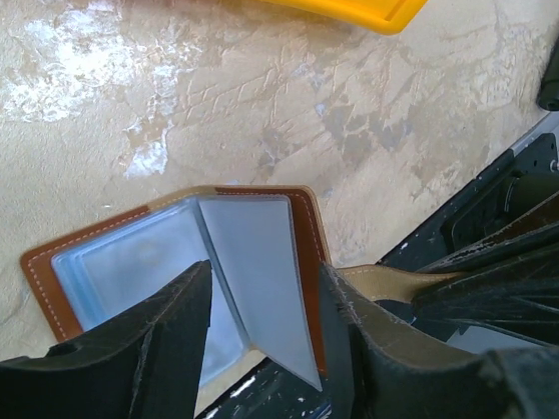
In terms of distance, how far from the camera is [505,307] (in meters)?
0.146

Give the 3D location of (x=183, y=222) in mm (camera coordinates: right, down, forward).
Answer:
(-48, 6, 196)

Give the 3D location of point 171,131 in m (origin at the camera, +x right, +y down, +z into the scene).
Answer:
(-0.053, -0.039, 0.193)

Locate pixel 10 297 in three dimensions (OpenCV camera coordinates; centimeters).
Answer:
(-11.3, 3.7, 16.4)

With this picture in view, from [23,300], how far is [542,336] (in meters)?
0.214

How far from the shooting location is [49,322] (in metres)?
0.173

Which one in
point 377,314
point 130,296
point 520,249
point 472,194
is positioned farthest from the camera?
point 472,194

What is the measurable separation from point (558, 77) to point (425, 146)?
0.202 meters

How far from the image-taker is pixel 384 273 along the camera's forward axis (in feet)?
0.538

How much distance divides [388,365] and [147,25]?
0.599 feet

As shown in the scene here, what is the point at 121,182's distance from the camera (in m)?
0.183

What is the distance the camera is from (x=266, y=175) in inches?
8.94

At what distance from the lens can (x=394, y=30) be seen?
226 millimetres

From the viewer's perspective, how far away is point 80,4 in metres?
0.165

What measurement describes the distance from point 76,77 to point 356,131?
0.169 m

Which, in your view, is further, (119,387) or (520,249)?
(520,249)

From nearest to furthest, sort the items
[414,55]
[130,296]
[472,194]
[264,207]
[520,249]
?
[520,249]
[264,207]
[130,296]
[414,55]
[472,194]

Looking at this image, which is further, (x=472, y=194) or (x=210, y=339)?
(x=472, y=194)

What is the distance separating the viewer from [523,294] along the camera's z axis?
0.452ft

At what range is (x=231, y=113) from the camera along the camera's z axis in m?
0.210

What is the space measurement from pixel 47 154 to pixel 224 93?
0.089 metres

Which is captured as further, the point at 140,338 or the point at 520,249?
the point at 520,249

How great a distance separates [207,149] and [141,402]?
0.150 m
